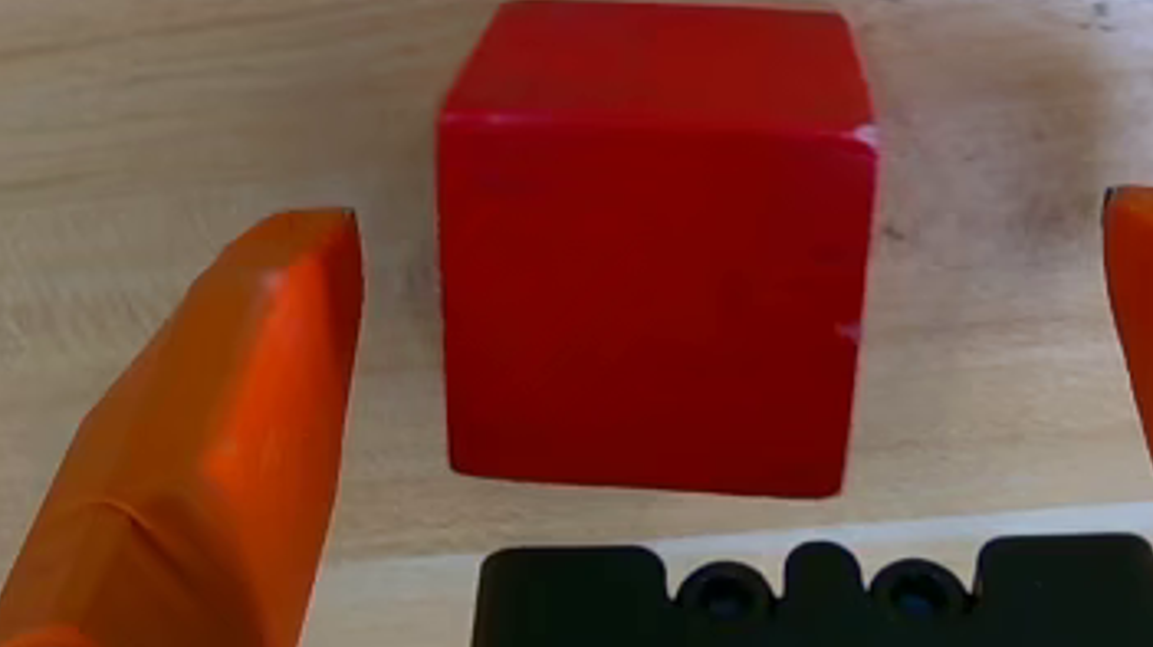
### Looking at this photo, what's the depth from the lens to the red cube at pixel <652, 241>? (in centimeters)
11.1

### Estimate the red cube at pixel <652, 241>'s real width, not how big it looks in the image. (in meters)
0.037

